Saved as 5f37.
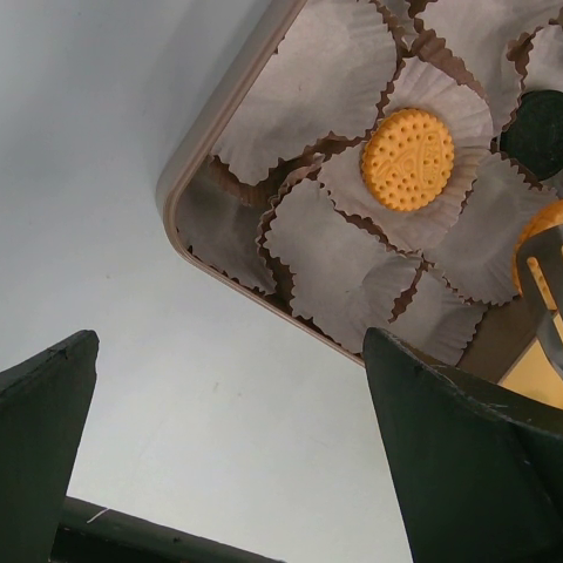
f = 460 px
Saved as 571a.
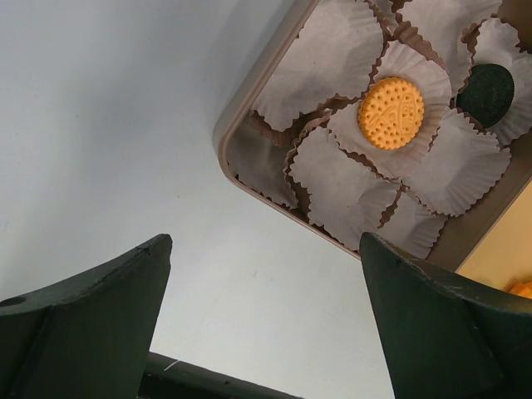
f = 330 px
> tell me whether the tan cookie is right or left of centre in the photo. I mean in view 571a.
Right.
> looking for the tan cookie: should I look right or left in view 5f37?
Right.
